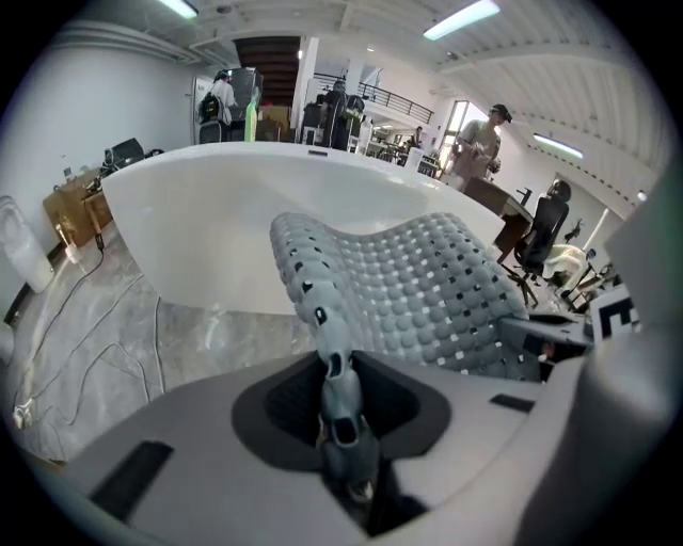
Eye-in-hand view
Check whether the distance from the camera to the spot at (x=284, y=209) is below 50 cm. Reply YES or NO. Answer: YES
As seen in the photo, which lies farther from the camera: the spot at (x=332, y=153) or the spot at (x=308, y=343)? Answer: The spot at (x=332, y=153)
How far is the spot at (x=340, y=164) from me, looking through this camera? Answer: 28.0 cm
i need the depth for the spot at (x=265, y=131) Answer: 201.6 cm
